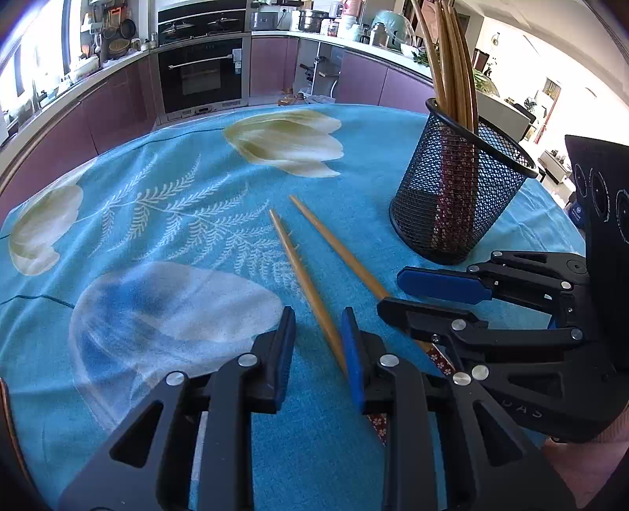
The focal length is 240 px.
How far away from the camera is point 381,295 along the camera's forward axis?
14.3 centimetres

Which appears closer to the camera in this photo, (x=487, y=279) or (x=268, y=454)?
(x=268, y=454)

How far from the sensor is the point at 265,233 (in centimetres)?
16.0

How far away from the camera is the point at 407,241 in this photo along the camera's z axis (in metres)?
0.171

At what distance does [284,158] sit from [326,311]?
0.494 ft

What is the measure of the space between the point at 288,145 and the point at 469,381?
9.37 inches

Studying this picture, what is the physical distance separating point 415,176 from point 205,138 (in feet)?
0.652

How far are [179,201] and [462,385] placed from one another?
20.6cm

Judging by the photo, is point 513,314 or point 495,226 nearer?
point 513,314

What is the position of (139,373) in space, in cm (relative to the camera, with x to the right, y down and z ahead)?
(-9.6, 6.5, 9.2)

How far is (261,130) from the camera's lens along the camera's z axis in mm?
223

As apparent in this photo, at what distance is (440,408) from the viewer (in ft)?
0.205

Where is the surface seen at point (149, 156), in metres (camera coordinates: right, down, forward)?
(-0.163, -0.094, 0.179)

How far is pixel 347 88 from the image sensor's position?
1108 millimetres

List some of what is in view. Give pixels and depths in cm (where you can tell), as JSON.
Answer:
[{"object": "oven", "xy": [202, 74], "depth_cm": 151.9}, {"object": "black mesh holder", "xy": [460, 196]}]

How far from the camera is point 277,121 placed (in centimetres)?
23.4

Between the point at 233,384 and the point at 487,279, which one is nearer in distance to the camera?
the point at 233,384

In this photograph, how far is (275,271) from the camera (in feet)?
0.475
